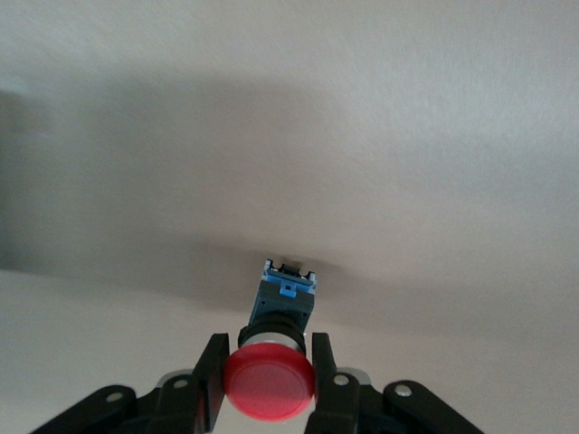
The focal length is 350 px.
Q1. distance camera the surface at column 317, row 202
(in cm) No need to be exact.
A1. 20 centimeters.

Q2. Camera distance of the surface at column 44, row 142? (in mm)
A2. I'd say 196 millimeters.

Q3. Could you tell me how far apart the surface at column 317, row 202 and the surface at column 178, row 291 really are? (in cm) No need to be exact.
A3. approx 11 centimeters

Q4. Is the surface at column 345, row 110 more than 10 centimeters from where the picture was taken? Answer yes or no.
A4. Yes

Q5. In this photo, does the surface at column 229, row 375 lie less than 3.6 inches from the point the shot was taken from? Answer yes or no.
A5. No

